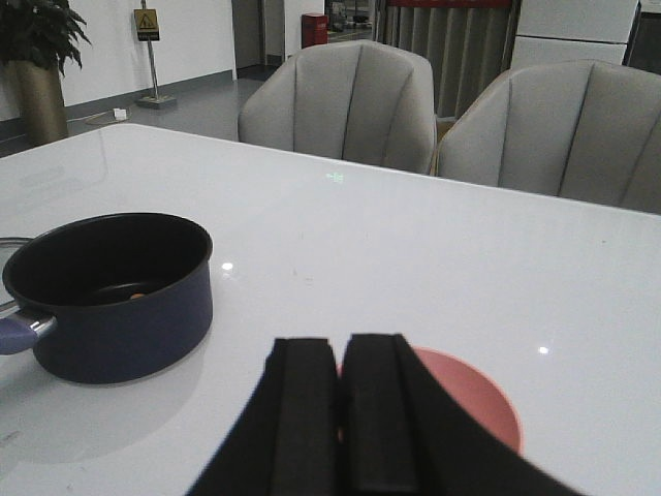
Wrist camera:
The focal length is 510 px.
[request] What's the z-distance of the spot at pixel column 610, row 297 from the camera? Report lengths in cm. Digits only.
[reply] 56.6
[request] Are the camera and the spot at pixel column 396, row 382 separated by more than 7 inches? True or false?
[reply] False
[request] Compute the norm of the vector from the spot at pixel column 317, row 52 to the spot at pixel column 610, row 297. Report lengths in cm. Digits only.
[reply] 91.1
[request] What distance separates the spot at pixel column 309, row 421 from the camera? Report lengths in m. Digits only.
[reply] 0.085
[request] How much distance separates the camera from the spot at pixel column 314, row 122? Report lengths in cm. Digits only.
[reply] 126.1
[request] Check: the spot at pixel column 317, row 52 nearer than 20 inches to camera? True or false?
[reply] False
